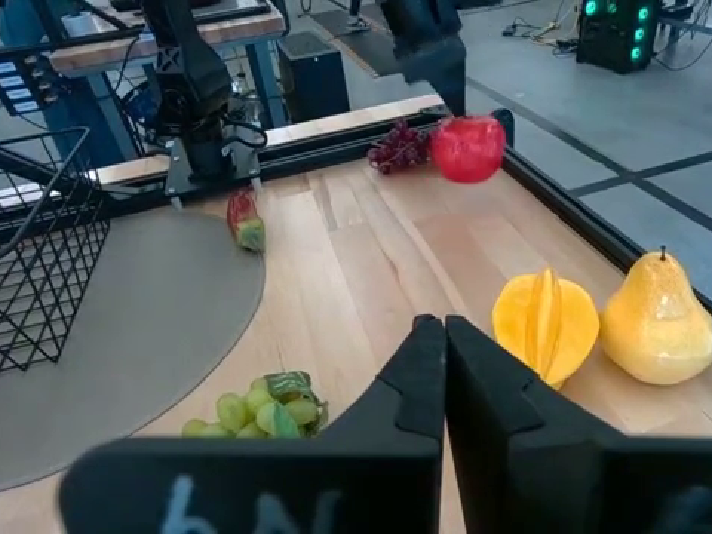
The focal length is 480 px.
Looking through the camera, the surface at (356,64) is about 4.14m away.
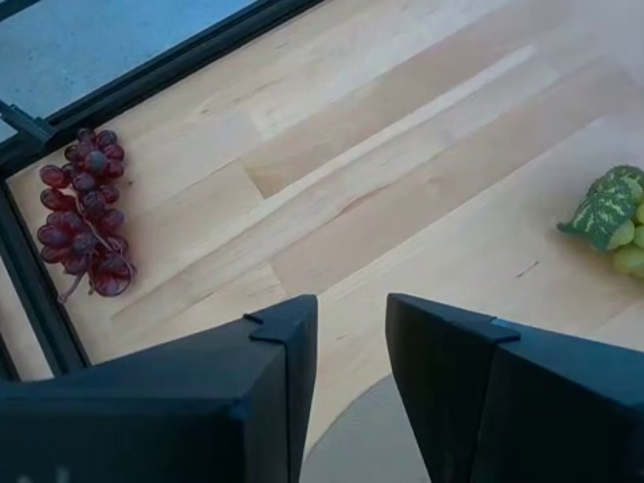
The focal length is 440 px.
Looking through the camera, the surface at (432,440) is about 0.09m away.
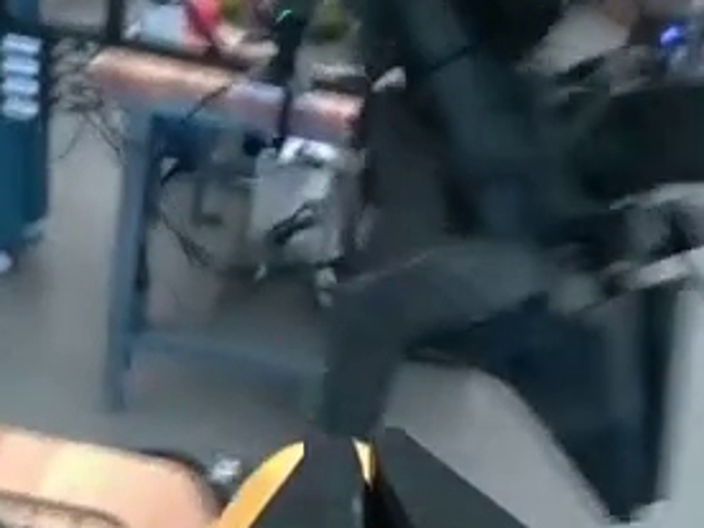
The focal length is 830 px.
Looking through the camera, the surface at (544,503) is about 1.92m away.
